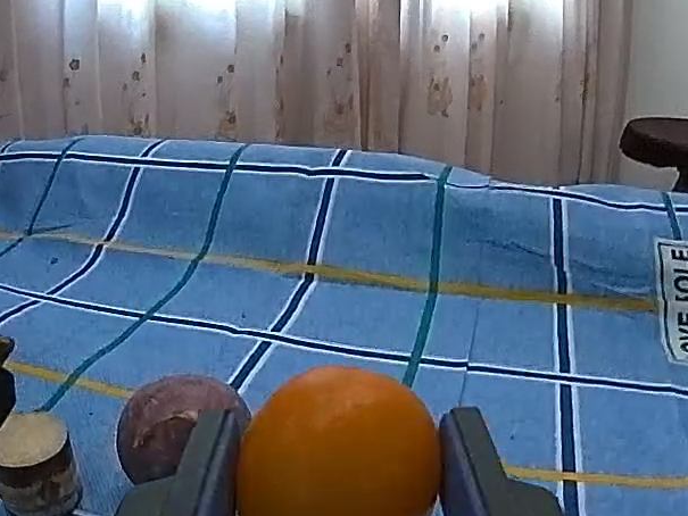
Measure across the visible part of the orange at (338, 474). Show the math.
True size ≈ 3.4 cm
Endpoints: (242, 442), (432, 506)
Size in the image = √((432 - 242)² + (506 - 442)²) = 200 px
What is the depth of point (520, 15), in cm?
200.3
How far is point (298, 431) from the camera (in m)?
0.111
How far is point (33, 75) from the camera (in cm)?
111.3
